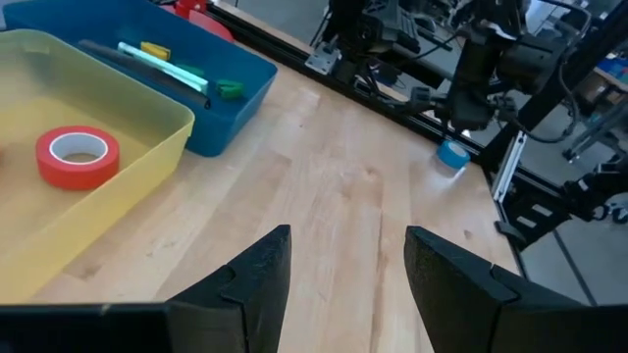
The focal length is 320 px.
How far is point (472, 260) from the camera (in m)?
0.076
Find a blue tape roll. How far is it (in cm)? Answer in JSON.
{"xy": [452, 153], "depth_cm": 62.0}
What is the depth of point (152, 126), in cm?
34.2
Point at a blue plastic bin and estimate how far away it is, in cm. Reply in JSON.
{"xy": [112, 21], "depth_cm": 45.0}
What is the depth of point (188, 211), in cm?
31.2
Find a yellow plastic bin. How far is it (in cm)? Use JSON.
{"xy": [62, 89], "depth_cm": 34.0}
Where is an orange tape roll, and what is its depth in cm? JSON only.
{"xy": [66, 141], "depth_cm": 28.5}
